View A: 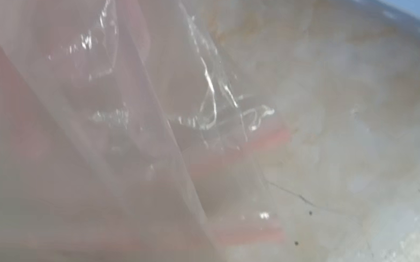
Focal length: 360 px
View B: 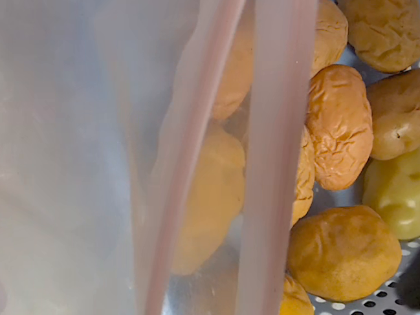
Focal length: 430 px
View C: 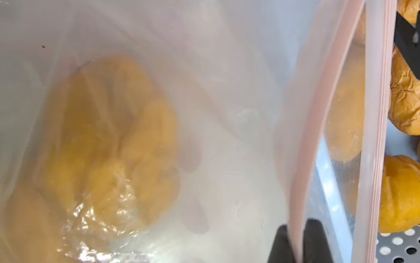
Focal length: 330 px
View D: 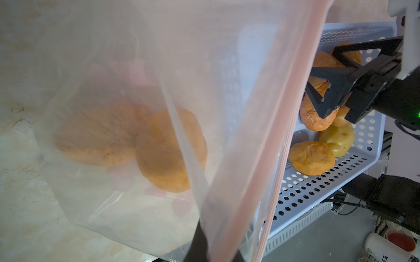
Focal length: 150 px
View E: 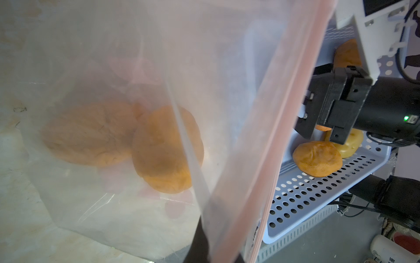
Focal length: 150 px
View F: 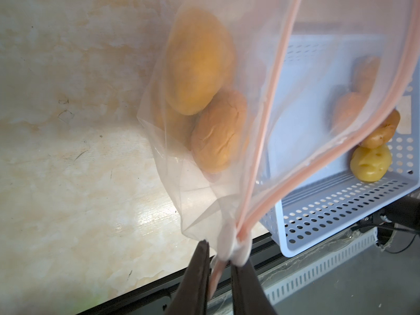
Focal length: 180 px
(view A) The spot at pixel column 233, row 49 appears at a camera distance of 21.9 centimeters.
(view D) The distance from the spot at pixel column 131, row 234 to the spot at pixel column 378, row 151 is 48.8 centimeters.
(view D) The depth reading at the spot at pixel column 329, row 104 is 19.3 centimeters.
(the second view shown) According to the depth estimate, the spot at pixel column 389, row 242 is 34.4 centimeters from the camera.
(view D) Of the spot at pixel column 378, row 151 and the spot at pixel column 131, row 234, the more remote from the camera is the spot at pixel column 378, row 151.
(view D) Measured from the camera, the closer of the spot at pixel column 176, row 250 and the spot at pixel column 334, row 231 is the spot at pixel column 176, row 250.
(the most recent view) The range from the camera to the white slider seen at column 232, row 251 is 8.3 centimeters.
